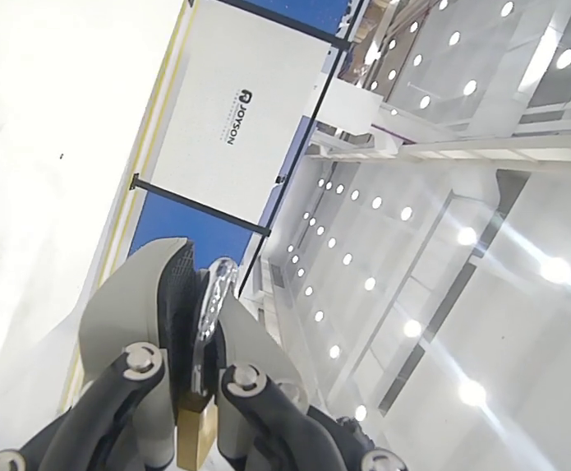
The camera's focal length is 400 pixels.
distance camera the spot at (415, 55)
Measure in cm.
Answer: 1268.2cm
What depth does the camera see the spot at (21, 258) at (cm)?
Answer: 35.2cm
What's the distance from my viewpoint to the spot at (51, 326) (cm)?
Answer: 53.5cm
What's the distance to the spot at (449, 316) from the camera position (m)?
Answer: 9.551m
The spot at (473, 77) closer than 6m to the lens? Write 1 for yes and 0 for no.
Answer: 0
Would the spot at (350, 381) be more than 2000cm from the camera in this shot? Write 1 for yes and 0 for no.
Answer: 0
